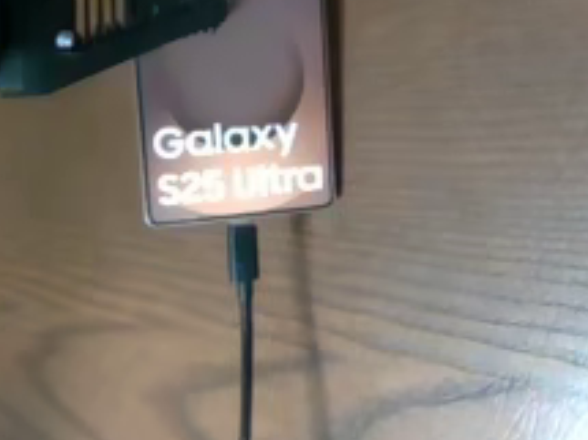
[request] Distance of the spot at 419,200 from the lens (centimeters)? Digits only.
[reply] 34.7
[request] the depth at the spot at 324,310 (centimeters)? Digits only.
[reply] 38.2
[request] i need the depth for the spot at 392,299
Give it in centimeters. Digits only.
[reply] 36.1
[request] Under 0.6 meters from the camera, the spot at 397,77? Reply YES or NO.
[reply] YES
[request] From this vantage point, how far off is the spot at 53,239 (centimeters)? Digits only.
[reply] 48.7
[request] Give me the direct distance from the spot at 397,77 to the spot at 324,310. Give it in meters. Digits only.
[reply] 0.104
